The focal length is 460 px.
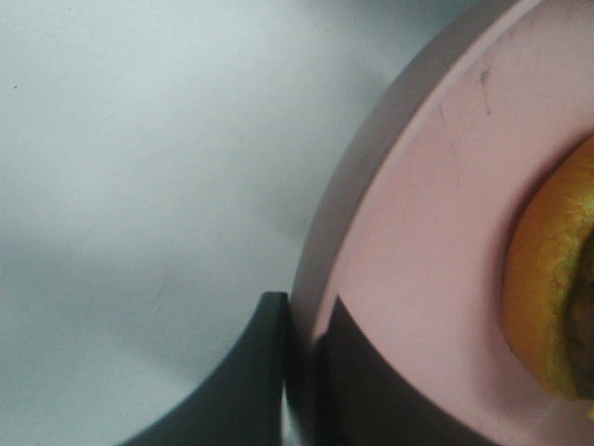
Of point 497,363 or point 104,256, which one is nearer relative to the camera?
point 497,363

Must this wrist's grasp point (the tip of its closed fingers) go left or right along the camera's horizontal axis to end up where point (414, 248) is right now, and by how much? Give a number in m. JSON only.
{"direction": "right", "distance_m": 0.029}

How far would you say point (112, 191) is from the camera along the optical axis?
0.698 feet

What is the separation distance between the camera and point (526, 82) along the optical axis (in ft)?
0.370

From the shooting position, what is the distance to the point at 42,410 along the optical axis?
0.228 metres

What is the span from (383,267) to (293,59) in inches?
6.18

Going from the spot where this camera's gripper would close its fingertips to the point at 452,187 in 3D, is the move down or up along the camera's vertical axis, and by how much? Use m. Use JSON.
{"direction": "up", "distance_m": 0.036}

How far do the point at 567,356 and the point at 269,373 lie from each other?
101 mm

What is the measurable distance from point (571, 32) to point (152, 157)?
0.171 meters

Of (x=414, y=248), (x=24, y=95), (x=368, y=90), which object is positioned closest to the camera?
(x=414, y=248)

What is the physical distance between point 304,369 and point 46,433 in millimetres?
206

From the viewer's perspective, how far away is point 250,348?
87 mm

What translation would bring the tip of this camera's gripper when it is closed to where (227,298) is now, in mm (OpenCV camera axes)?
(-40, 22, 145)

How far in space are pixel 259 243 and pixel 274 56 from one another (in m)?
0.103

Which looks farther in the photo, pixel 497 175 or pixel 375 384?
pixel 497 175

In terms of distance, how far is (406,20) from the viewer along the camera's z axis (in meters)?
0.270

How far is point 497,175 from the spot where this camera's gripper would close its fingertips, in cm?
6.6

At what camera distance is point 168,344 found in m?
0.254

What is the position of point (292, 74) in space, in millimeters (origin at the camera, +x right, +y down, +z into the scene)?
(-2, -68, 242)

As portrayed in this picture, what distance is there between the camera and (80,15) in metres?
0.185

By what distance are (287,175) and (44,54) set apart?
5.06 inches

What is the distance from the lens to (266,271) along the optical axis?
0.900 feet

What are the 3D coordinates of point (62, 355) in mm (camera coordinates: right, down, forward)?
(-113, 72, 225)

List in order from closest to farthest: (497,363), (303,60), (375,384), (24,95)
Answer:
(375,384) < (497,363) < (24,95) < (303,60)

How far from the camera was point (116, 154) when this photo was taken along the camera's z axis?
20.8cm

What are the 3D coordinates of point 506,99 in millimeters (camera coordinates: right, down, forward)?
(50, -25, 112)
